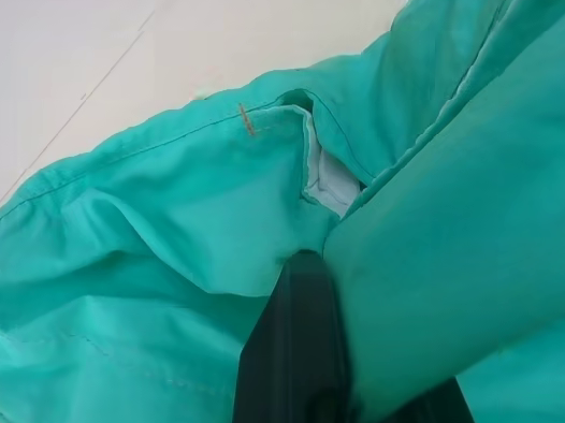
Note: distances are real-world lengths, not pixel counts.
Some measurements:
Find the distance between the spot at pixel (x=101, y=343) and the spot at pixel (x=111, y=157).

5.8cm

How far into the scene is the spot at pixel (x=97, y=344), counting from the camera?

I'd say 11.0cm.

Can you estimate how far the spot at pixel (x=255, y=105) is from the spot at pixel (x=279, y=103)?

0.7cm

